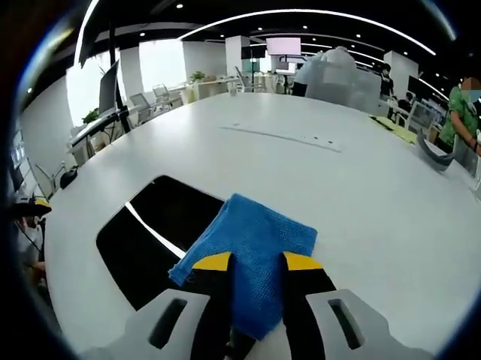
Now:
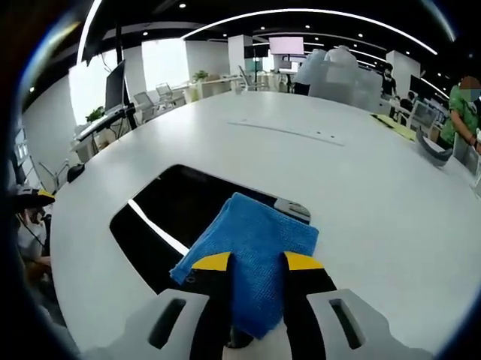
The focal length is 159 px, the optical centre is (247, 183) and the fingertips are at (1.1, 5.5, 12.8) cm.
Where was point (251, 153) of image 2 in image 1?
[243, 161]
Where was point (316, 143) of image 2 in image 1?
[313, 149]
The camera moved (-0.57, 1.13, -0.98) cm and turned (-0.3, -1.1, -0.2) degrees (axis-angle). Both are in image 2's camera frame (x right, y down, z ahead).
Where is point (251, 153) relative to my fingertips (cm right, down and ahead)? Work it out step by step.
In image 1: (243, 161)
Lens distortion: small
Without the rotation = (243, 161) rotated by (0.3, 1.1, 0.2) degrees = (246, 160)
Parallax in y = 160 - 153 = 7 px, too small to triangulate
Depth by eye ~ 28.1 cm
Right of the camera ~ 0.7 cm
Down from the camera ~ -5.5 cm
Offset = (right, down, depth) - fingertips = (0.7, -5.5, 28.1) - (1.1, 5.5, 12.8) = (-0.4, -11.0, 15.3) cm
Between the fingers? no
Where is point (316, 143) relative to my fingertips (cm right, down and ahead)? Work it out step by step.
In image 1: (313, 149)
Lens distortion: small
Without the rotation = (313, 149) rotated by (0.3, 1.1, 0.2) degrees = (317, 148)
Parallax in y = 148 - 143 = 5 px, too small to triangulate
Depth by eye ~ 30.5 cm
Right of the camera ~ 14.6 cm
Down from the camera ~ -8.5 cm
Offset = (right, down, depth) - fingertips = (14.6, -8.5, 30.5) - (1.1, 5.5, 12.8) = (13.5, -14.0, 17.7) cm
Between the fingers? no
